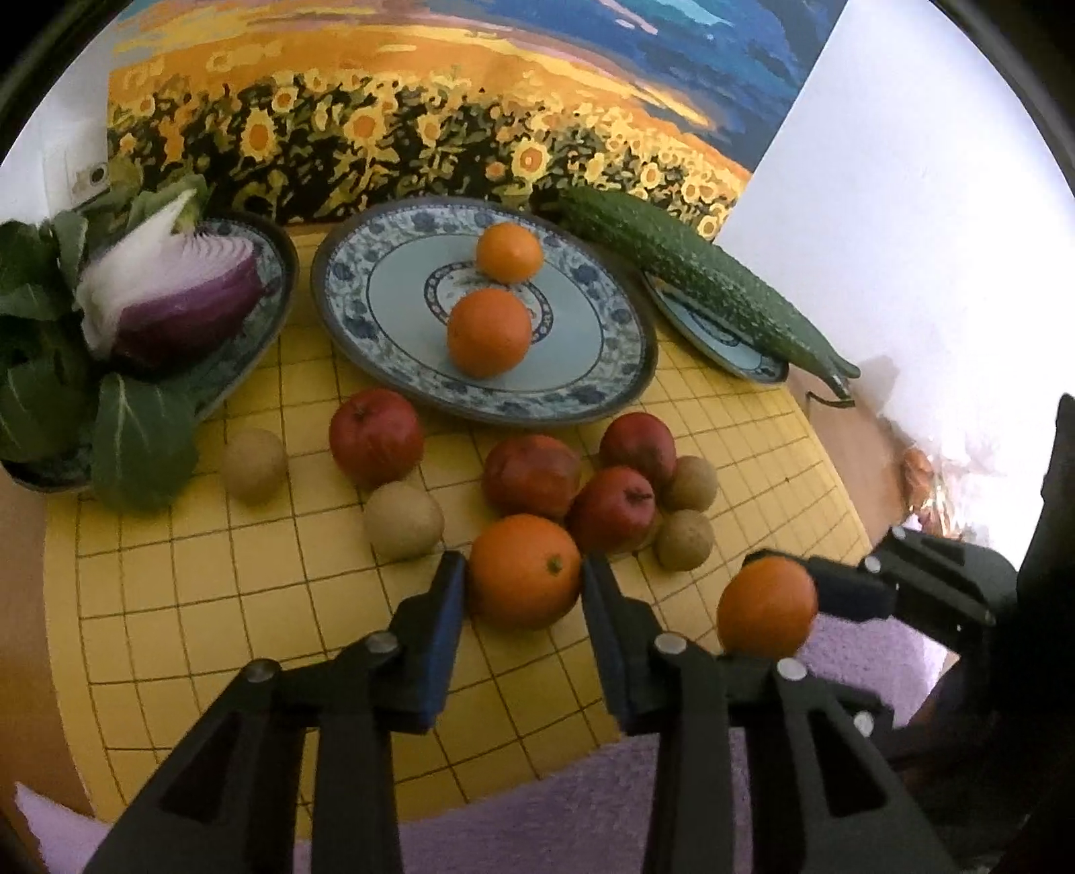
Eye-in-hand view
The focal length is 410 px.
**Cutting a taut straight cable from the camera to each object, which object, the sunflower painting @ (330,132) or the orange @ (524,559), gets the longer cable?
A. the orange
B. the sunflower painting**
B

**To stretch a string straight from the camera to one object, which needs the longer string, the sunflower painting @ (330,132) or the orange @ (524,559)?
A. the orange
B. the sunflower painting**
B

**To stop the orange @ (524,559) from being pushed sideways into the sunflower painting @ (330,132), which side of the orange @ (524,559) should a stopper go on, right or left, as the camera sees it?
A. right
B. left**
B

